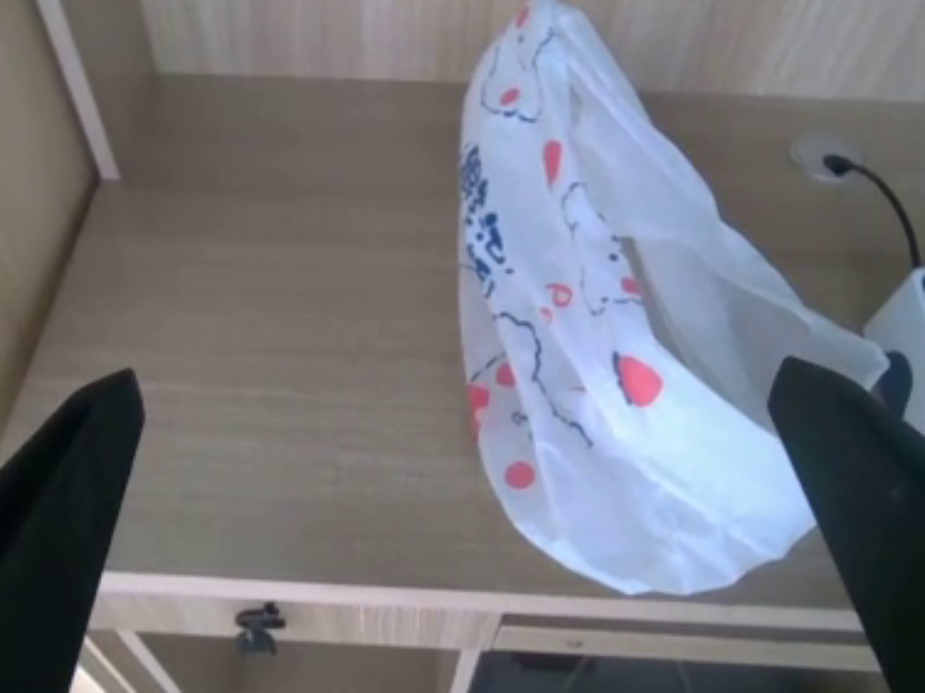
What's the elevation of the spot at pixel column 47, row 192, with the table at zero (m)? around 0.039 meters
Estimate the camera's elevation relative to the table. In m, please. around 0.427 meters
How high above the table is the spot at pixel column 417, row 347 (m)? around 0.000 meters
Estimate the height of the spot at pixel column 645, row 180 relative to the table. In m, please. around 0.064 meters
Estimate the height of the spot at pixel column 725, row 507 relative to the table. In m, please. around 0.071 meters
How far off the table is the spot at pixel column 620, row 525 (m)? around 0.043 meters
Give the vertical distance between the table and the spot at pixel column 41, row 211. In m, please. around 0.035 meters
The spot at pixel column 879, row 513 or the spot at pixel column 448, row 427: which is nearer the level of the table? the spot at pixel column 448, row 427
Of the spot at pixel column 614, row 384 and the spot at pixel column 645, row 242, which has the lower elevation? the spot at pixel column 645, row 242
